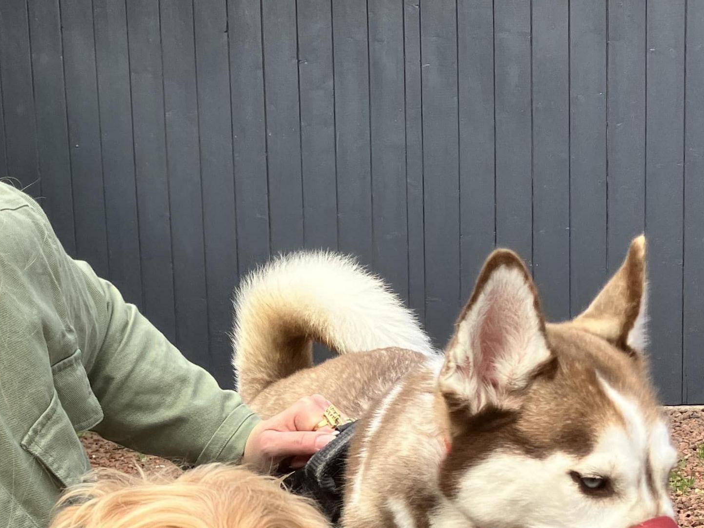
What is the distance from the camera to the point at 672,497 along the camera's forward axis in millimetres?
5803

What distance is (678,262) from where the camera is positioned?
7374mm

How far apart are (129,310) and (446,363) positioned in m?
0.85

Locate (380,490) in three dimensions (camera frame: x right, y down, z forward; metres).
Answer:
(0.06, 0.49, 2.46)

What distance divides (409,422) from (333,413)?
349mm

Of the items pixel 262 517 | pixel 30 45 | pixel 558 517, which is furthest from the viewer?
pixel 30 45

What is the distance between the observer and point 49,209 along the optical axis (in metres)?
7.25

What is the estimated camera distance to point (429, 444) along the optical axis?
2.37 meters

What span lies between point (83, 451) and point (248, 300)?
69.8 inches

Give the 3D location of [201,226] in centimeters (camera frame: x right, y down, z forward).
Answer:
(-97, -25, 733)

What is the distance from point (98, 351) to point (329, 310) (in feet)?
4.57

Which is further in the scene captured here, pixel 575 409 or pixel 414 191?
pixel 414 191

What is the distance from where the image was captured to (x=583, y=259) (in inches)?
291

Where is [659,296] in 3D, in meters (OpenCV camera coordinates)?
(1.87, 0.22, 7.47)

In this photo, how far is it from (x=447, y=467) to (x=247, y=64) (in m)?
5.24

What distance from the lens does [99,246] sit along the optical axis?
288 inches

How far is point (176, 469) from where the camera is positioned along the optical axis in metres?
1.97

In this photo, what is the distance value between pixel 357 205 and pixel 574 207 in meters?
1.31

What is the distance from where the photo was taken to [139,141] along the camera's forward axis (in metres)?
7.24

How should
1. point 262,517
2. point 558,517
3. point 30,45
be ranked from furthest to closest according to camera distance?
point 30,45
point 558,517
point 262,517

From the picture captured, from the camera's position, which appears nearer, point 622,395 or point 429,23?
point 622,395

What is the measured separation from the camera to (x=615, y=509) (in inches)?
86.2

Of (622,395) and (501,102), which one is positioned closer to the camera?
(622,395)
